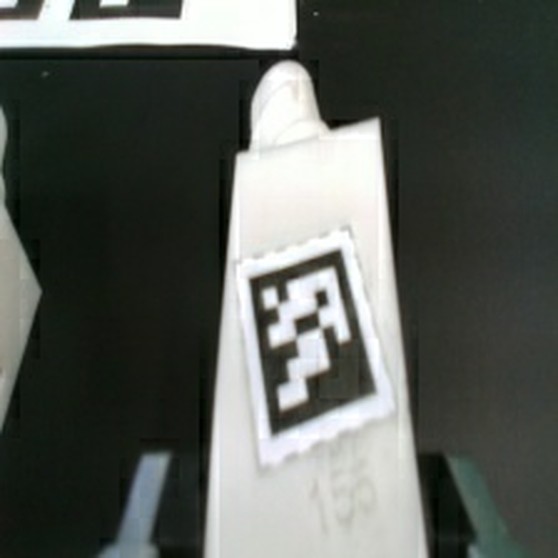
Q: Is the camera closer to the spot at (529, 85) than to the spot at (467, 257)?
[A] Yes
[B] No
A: [B] No
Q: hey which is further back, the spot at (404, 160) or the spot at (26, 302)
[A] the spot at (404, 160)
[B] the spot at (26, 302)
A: [A] the spot at (404, 160)
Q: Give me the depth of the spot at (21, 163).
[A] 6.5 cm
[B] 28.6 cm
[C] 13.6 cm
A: [C] 13.6 cm
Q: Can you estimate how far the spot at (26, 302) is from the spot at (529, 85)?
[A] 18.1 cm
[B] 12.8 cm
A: [A] 18.1 cm
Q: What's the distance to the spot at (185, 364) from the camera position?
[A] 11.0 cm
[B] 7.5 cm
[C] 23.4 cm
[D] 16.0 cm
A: [A] 11.0 cm
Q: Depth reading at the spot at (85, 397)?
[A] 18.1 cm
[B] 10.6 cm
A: [B] 10.6 cm
